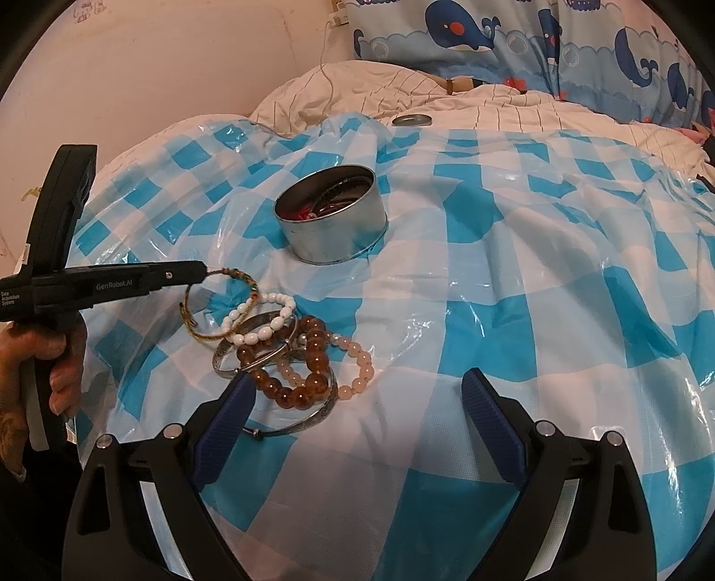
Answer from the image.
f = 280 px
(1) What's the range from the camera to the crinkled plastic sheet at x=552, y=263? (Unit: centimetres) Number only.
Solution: 13.2
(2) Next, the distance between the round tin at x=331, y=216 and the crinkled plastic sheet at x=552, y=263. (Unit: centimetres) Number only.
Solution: 15.9
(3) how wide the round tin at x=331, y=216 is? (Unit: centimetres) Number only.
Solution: 8.8
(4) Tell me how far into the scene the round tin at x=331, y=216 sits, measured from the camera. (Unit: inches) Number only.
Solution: 8.0
